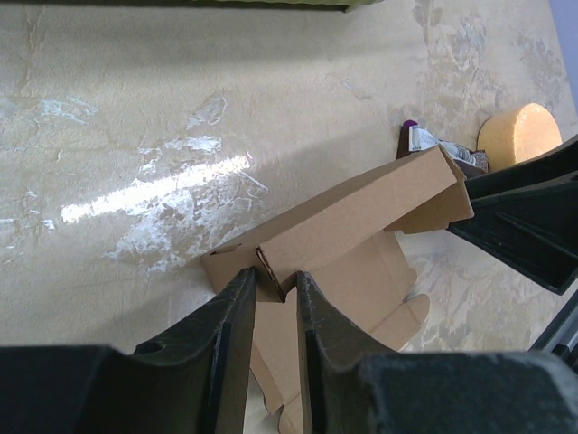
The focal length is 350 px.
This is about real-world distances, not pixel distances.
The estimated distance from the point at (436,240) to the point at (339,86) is 16.2 centimeters.
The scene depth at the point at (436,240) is 31.9 centimeters.
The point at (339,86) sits 27.1 centimeters from the camera.
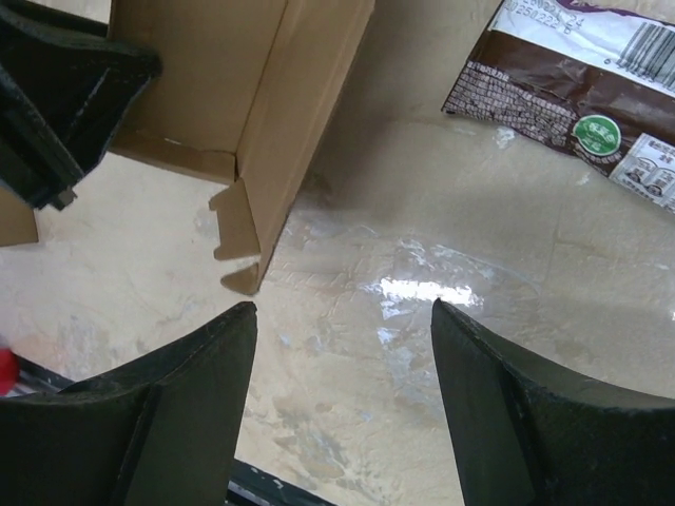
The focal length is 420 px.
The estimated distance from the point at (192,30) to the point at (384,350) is 19.9 centimeters.
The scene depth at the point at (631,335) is 16.1 centimeters.
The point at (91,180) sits 38.2 centimeters from the camera.
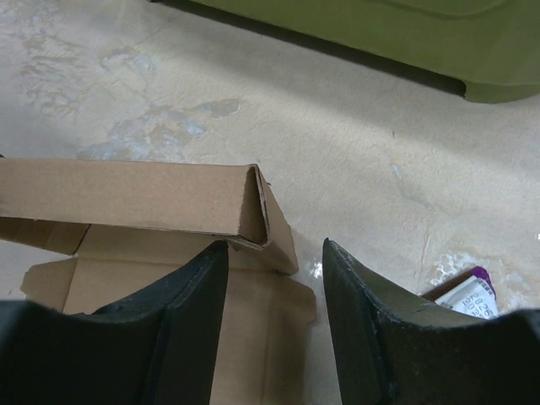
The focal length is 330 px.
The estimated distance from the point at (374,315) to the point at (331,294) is 5.2 centimeters.
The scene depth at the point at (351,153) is 19.2 centimeters.
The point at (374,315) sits 7.1 centimeters from the camera.
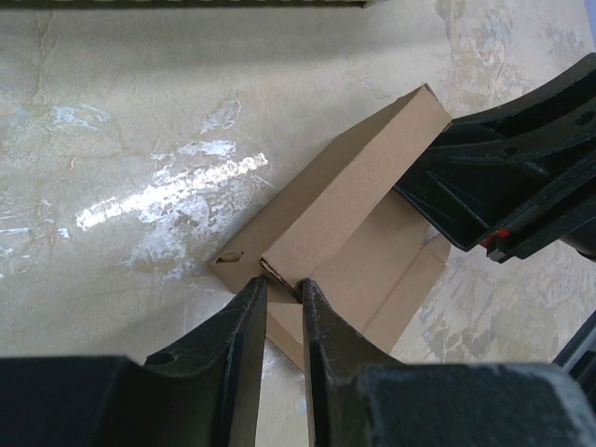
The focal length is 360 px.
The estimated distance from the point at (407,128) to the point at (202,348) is 14.1 centimeters.
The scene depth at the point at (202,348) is 7.9 centimeters.
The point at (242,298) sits 11.7 centimeters from the camera.
